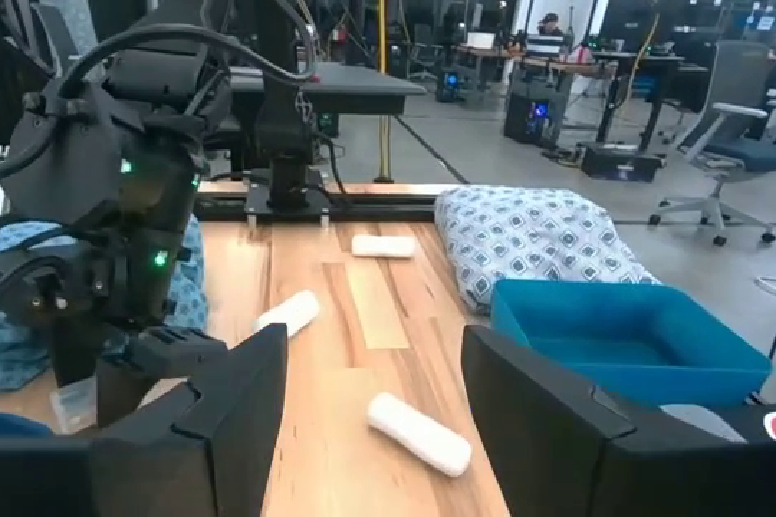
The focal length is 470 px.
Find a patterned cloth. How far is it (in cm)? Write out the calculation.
Position in the image: (520, 231)
Endpoints: (447, 254), (613, 224)
Apparent size = √((613 − 447)² + (254 − 224)²) = 169 px
Physical size ≈ 18.6 cm
Distance = focal length × physical size / apparent size = 470 × 18.6 / 169 = 51.7 cm
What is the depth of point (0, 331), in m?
0.361
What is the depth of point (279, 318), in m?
0.438
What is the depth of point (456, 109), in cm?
588.8
